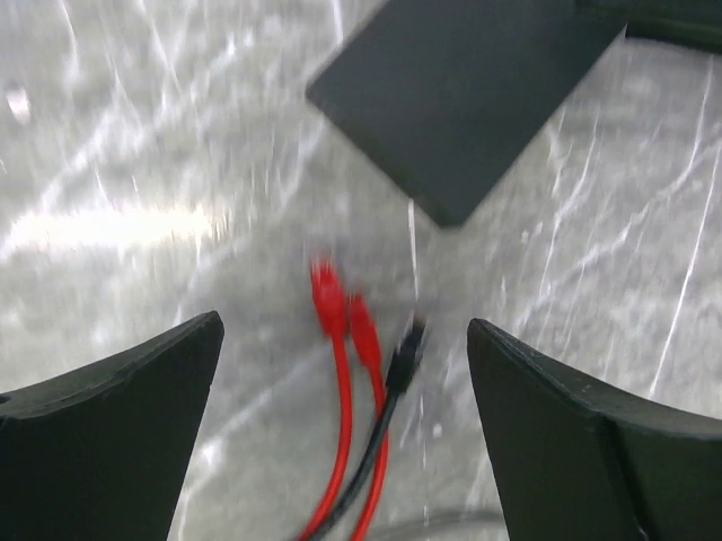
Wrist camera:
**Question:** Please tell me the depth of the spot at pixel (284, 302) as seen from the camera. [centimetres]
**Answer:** 22.3 cm, roughly.

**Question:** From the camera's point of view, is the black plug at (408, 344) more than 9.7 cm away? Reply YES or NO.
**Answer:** YES

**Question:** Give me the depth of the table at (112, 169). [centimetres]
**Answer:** That's 20.1 cm.

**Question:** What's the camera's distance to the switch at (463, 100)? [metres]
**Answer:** The camera is 0.214 m from the switch at (463, 100).

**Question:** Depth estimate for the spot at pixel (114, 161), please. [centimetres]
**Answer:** 20.1 cm, roughly.

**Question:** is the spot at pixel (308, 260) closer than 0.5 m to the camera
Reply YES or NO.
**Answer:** YES

